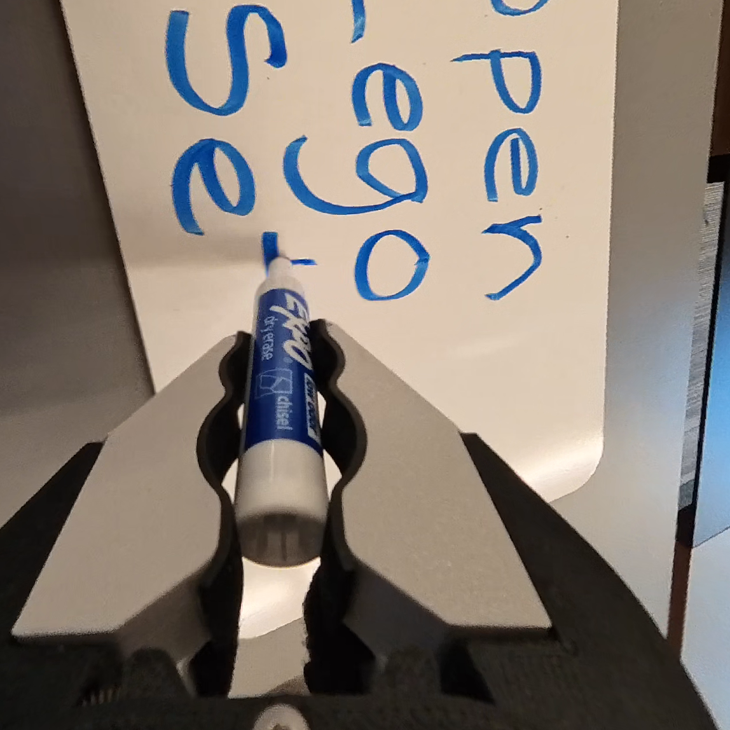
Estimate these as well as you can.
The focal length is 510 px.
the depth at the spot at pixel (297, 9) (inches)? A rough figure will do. 7 in
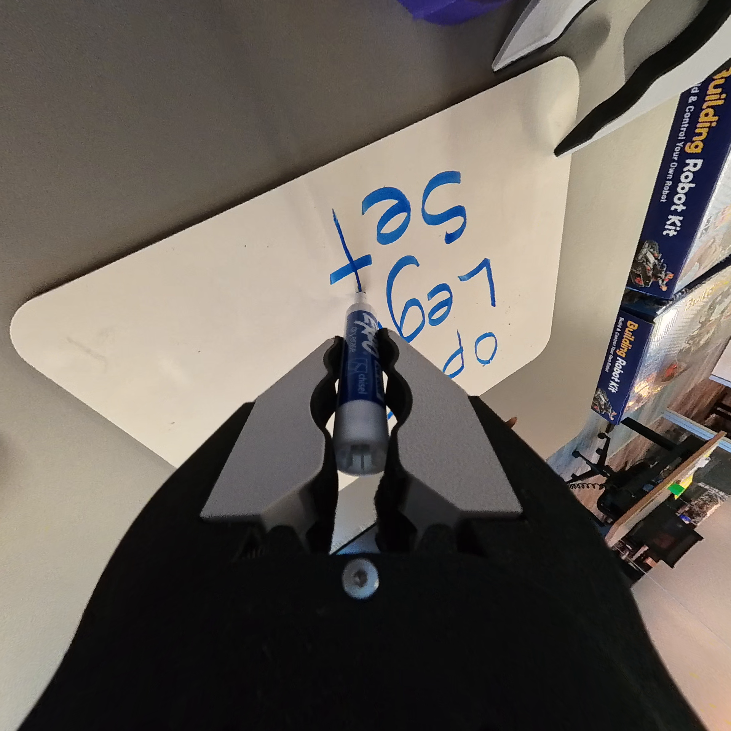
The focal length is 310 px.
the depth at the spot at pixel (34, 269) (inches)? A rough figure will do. 5 in
